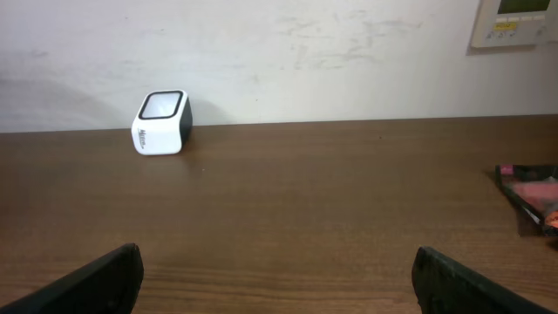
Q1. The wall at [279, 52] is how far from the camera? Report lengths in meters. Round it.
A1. 0.56 m

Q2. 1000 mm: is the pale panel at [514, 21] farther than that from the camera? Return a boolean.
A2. false

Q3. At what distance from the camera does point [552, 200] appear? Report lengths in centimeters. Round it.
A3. 32 cm

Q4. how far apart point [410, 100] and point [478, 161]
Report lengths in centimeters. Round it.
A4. 20 cm

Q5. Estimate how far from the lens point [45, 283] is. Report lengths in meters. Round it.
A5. 0.30 m

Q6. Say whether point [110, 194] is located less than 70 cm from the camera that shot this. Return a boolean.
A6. true

